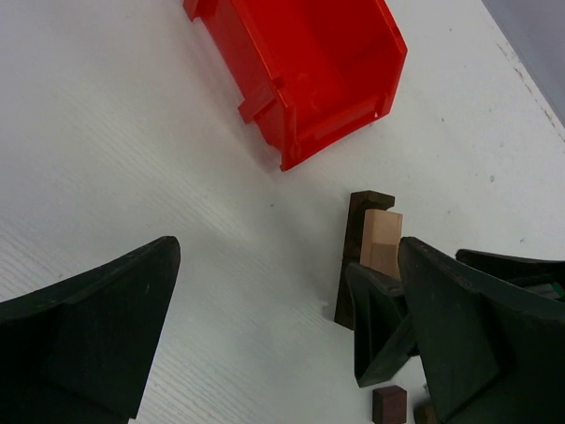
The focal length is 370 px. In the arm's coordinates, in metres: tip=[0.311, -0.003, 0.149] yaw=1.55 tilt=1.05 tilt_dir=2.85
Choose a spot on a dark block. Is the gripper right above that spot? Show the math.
Dark block: at (389, 401)
Where the gripper would land: (210, 259)
Gap right in the picture ≈ 0.172 m
Gap up in the picture ≈ -0.132 m
Picture right, in the arm's axes = (cos(yaw), sin(yaw)) = (cos(1.55), sin(1.55)) = (0.021, 1.000)
Picture up, in the arm's axes = (-sin(yaw), cos(yaw)) = (-1.000, 0.021)
Move = gap right * picture right + gap up * picture up = 0.172 * (0.021, 1.000) + (-0.132) * (-1.000, 0.021) = (0.136, 0.169) m
Target = tip + move = (0.311, -0.003) + (0.136, 0.169) = (0.447, 0.166) m
Length of the move = sqrt(0.136^2 + 0.169^2) = 0.217 m
Lined up (within 0.02 m)? 0.217 >= 0.02, so no
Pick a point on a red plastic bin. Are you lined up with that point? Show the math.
Red plastic bin: at (312, 49)
Where the gripper would land: (210, 259)
Gap right in the picture ≈ 0.085 m
Gap up in the picture ≈ 0.195 m
Picture right, in the arm's axes = (cos(yaw), sin(yaw)) = (cos(1.55), sin(1.55)) = (0.021, 1.000)
Picture up, in the arm's axes = (-sin(yaw), cos(yaw)) = (-1.000, 0.021)
Move = gap right * picture right + gap up * picture up = 0.085 * (0.021, 1.000) + 0.195 * (-1.000, 0.021) = (-0.193, 0.089) m
Target = tip + move = (0.311, -0.003) + (-0.193, 0.089) = (0.118, 0.086) m
Length of the move = sqrt((-0.193)^2 + 0.089^2) = 0.213 m
Lined up (within 0.02 m)? 0.213 >= 0.02, so no
